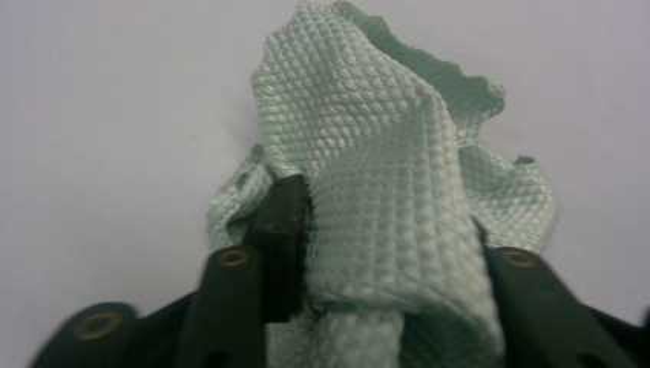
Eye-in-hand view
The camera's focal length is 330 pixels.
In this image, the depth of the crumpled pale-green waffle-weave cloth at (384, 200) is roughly 0.070 m.
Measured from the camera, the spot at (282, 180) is 0.095 m away.
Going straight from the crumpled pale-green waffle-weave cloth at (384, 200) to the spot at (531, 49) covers 0.124 m.
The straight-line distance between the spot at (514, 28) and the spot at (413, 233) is 0.137 m.
